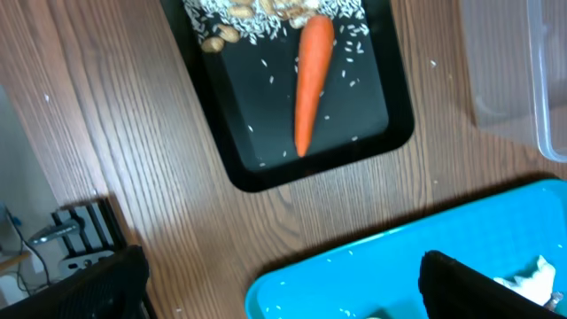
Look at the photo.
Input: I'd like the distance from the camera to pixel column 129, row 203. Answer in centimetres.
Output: 32.8 centimeters
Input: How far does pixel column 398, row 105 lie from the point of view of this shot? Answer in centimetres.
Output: 28.2 centimeters
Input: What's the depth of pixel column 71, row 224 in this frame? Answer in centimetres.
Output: 30.5 centimeters
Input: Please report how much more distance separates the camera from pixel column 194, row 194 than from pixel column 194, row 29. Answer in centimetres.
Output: 4.8 centimeters
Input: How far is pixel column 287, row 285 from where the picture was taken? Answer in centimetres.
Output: 35.4 centimeters
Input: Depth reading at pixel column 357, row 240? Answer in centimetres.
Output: 33.5 centimeters
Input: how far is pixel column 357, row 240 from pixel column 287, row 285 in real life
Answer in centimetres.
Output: 10.4 centimeters
